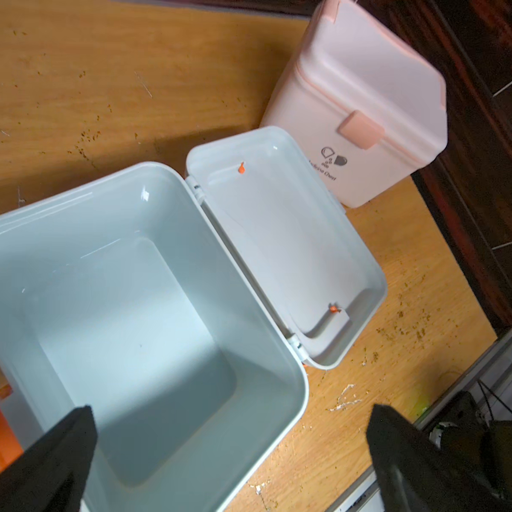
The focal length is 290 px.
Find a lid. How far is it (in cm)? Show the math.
Position in the image: (308, 265)
Endpoints: (227, 138), (355, 338)
Apparent size = sqrt((355 - 227)**2 + (338 - 138)**2) = 237 px
Actual size ~ 22.1 cm
Depth = focal length * actual size / apparent size = 290 * 22.1 / 237 = 27.0 cm
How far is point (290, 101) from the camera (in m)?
0.35
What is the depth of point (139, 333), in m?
0.30
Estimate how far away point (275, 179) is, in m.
0.32
